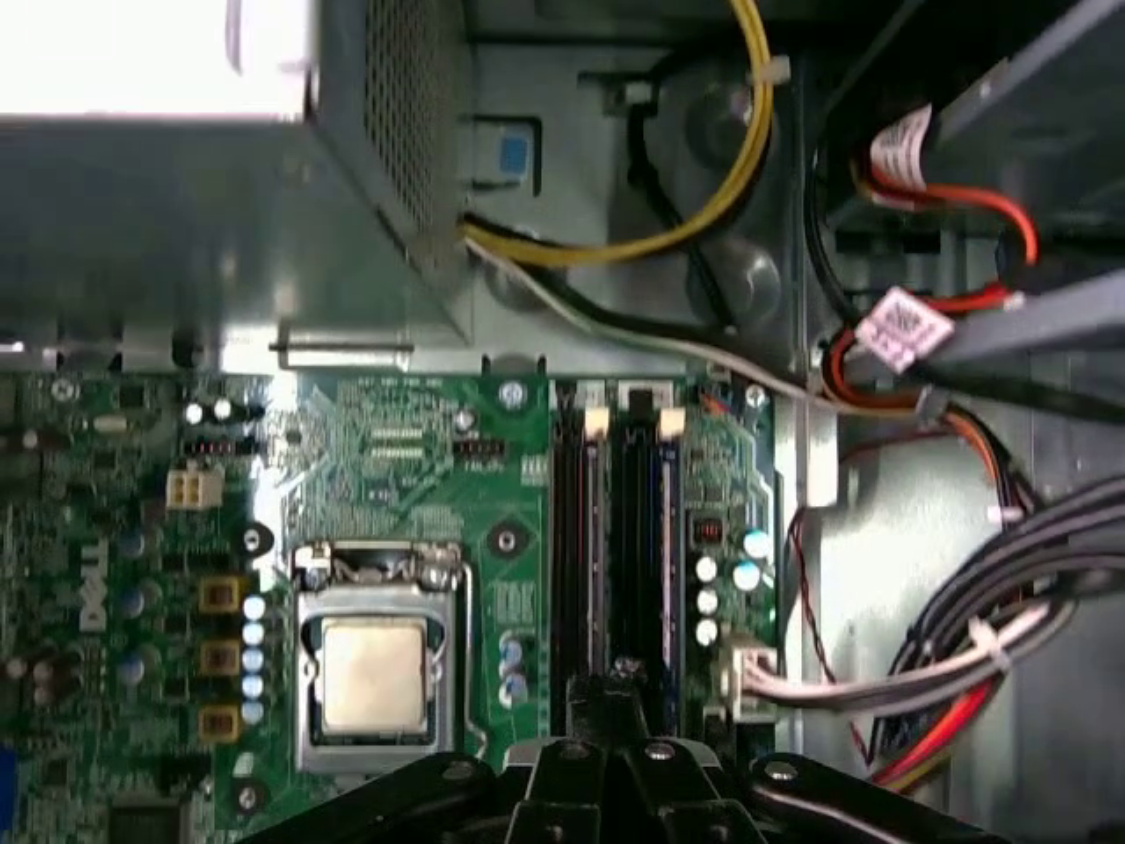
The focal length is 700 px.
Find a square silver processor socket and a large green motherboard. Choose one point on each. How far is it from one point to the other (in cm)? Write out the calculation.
Square silver processor socket: pixel (373, 658), depth ≈ 20.1 cm
Large green motherboard: pixel (283, 588), depth ≈ 20.6 cm
Difference in the image plane ≈ 3.4 cm
Depth difference = 20.6 − 20.1 = 0.5 cm
Total distance = √(difference in the image plane² + depth difference²) = √(3.4² + 0.5²) = 3.4 cm
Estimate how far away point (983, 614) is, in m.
0.161
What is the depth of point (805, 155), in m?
0.223
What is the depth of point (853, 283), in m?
0.220
